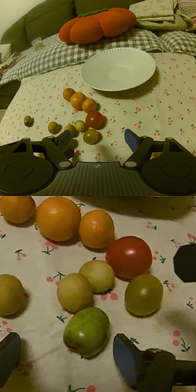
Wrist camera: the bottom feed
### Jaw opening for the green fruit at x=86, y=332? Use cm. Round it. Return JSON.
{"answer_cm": 3}

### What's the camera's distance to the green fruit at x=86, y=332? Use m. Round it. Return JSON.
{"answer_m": 0.15}

